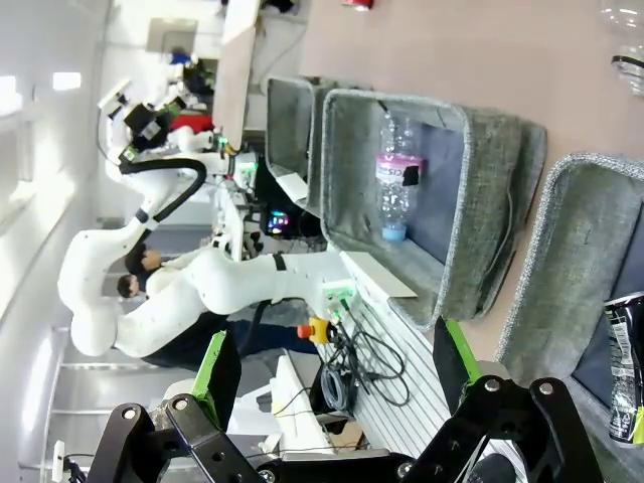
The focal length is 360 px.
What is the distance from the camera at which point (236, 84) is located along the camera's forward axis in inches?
67.92

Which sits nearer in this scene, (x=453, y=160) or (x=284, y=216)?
(x=453, y=160)

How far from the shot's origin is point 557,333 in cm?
26.9

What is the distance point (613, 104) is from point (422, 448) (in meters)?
0.714

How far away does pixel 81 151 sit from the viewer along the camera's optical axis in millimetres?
3736

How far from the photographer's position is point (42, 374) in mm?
2341

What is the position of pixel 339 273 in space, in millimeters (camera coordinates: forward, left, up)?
(915, -43, -62)

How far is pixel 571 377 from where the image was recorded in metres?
0.261

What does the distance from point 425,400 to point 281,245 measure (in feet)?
7.140

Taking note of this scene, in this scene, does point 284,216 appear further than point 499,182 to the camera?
Yes

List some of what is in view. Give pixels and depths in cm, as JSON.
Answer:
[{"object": "basket", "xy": [564, 262], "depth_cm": 24.2}, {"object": "dark can", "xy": [629, 367], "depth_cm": 18.0}]

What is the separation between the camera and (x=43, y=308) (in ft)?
8.652

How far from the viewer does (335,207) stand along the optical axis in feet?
1.839

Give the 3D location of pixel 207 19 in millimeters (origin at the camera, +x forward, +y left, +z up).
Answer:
(4396, 1660, 3310)

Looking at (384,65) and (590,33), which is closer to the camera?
(590,33)

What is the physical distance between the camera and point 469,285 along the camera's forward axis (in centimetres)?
33.5

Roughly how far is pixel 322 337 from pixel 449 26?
0.853 metres

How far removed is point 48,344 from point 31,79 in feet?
7.727
